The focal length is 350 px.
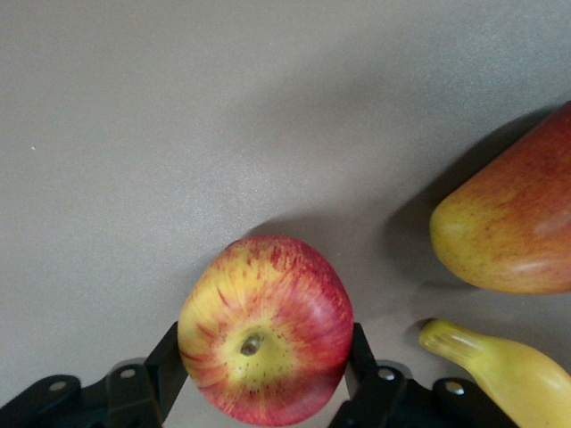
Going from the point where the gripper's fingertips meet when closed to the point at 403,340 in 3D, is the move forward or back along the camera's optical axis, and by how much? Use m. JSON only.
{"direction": "forward", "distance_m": 0.021}

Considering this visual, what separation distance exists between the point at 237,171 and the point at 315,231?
5.0 centimetres

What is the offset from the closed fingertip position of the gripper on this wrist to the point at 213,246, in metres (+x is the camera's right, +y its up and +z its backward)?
(-0.029, 0.047, -0.020)

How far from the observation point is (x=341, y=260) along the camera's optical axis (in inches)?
7.07

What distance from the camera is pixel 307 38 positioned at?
16.2 centimetres

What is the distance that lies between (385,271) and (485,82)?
0.10 metres

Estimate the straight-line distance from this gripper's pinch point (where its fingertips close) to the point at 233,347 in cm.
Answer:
4.4

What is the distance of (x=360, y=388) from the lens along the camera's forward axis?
0.10 m

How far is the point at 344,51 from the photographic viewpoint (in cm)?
16.2

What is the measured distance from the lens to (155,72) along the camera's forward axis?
171 mm

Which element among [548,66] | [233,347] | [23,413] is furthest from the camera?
[548,66]

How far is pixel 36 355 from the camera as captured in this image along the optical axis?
0.20m

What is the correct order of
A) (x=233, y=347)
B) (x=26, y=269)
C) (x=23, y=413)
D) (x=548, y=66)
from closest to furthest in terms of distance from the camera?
(x=23, y=413)
(x=233, y=347)
(x=548, y=66)
(x=26, y=269)

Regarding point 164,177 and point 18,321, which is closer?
point 164,177

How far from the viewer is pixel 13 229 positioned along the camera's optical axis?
19.2 centimetres

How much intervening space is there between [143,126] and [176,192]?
1.46 inches

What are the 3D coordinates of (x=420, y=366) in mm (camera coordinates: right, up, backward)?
(72, -81, -187)

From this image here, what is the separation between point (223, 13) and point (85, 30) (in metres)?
0.07

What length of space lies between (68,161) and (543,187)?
8.55 inches

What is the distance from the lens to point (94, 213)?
186 millimetres

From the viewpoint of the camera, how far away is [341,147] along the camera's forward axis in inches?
6.68

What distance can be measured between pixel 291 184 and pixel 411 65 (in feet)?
0.26

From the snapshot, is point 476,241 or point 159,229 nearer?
point 476,241

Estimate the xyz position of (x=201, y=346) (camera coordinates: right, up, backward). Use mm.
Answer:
(-31, -46, -124)

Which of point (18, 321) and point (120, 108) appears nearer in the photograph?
point (120, 108)

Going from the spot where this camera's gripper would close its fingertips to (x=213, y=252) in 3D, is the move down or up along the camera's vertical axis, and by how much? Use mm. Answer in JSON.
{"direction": "up", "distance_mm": 44}

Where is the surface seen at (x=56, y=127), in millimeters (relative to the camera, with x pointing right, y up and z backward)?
(-121, 48, -180)
